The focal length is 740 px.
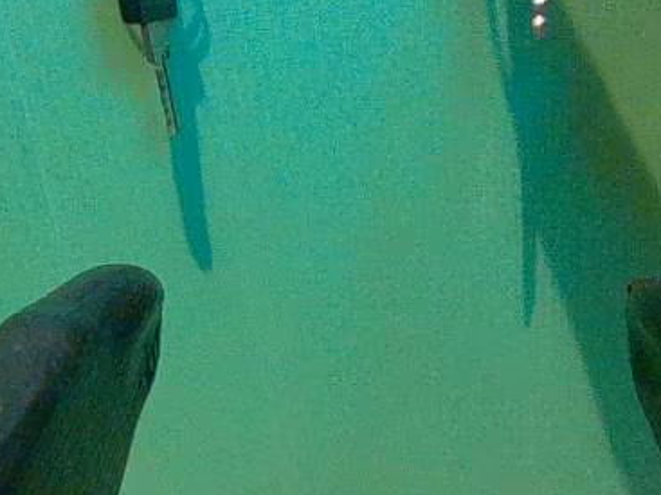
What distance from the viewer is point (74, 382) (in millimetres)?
70

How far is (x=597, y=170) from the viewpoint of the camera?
20.8 centimetres

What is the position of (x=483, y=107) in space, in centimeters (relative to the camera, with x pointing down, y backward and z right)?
(-3.6, -18.8, 3.9)

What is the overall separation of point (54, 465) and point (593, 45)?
17.5cm

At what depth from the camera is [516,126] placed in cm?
19.4

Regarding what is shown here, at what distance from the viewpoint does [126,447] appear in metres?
0.092

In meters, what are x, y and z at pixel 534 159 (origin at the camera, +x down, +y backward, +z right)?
(-0.024, -0.199, 0.055)

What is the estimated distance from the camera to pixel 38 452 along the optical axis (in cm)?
6.3

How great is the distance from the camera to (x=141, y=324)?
9.1 cm

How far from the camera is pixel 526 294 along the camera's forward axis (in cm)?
21.4

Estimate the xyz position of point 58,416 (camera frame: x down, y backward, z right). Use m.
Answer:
(0.015, -0.066, -0.025)

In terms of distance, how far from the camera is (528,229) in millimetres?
207

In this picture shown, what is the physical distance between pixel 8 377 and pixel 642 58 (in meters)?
0.188

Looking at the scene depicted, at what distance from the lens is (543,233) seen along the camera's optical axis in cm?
20.9
